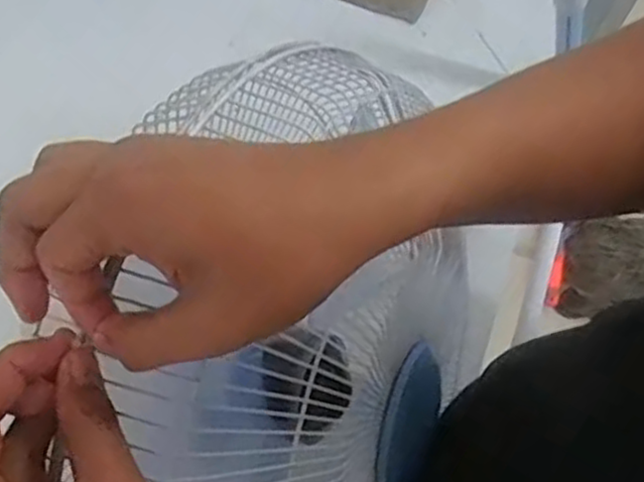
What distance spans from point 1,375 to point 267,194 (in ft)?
0.396

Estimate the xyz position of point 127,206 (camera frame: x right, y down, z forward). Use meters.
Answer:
(-0.065, -0.011, 0.246)

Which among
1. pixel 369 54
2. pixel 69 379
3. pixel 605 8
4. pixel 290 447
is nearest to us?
pixel 69 379

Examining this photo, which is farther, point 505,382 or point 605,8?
point 605,8

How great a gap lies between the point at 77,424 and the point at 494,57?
666mm

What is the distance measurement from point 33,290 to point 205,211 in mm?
96

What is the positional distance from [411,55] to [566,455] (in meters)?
0.484

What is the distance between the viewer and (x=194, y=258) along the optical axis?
0.819ft

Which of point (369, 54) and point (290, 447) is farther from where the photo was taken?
point (369, 54)

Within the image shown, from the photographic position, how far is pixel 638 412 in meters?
0.470

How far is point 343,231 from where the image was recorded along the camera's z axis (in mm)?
257

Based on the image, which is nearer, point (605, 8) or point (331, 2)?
point (331, 2)

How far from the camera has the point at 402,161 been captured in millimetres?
278

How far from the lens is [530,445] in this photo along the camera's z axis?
0.500 m

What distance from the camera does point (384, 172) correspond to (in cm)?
27.3

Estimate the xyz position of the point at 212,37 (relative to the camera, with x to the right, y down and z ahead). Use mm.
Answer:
(-125, -233, 850)

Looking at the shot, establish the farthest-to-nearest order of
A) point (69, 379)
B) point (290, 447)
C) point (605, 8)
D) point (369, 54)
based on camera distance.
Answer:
point (605, 8) > point (369, 54) > point (290, 447) > point (69, 379)

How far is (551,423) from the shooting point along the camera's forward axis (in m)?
0.494

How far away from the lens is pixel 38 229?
0.935ft

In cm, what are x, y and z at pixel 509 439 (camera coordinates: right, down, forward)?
(12.7, 13.5, 50.4)

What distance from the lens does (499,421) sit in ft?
1.662

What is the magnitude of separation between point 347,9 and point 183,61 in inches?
7.82

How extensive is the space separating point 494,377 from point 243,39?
19.68 inches
